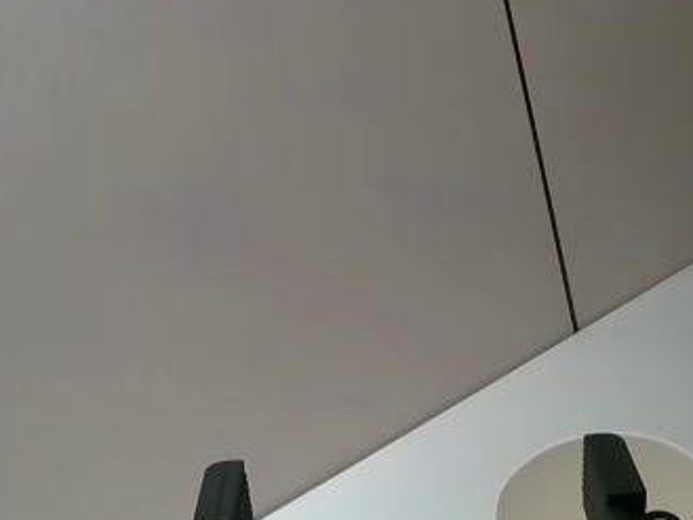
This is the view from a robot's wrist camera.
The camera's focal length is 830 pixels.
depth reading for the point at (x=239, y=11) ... 459 mm.
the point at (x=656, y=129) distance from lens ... 618 mm.
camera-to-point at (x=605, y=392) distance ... 559 mm.
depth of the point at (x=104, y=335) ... 476 mm.
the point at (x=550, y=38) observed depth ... 555 mm.
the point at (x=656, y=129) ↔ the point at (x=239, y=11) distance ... 339 mm.
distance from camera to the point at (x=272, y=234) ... 504 mm.
